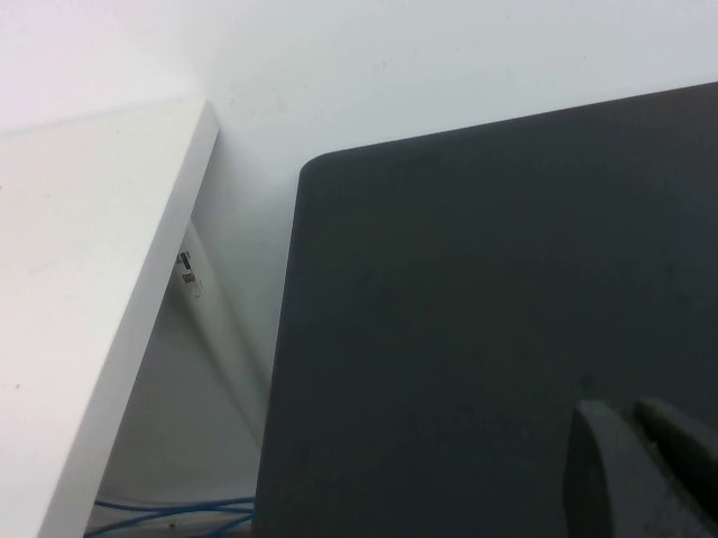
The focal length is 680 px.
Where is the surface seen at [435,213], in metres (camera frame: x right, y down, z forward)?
(0.058, -0.048, 0.531)

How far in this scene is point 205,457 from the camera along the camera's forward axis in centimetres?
84.9

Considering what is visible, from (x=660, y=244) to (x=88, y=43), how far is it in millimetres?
465

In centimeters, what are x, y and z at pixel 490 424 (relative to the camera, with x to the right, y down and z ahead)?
(7.2, 8.3, 38.0)

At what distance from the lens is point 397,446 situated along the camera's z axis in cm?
37.9

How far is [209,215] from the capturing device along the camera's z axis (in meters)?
0.658

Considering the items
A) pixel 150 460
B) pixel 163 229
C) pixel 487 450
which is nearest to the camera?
pixel 487 450

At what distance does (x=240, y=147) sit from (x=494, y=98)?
22.5cm

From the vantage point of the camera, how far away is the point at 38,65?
57.1 cm

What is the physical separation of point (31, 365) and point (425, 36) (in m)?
0.375

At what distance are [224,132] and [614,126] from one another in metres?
0.330

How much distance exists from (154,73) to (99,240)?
0.562 feet

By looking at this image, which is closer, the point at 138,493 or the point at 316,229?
the point at 316,229

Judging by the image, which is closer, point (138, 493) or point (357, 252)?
point (357, 252)

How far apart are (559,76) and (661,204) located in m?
0.146

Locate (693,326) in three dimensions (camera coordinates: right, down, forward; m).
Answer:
(0.201, 0.031, 0.415)

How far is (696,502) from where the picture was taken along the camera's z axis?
84 mm

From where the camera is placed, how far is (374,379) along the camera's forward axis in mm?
418

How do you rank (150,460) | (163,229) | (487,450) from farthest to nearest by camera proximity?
(150,460) > (163,229) > (487,450)

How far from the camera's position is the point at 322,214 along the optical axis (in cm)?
55.6

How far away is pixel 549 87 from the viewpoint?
57.2 cm

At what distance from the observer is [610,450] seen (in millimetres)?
95

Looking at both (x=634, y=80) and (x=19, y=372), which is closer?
(x=19, y=372)
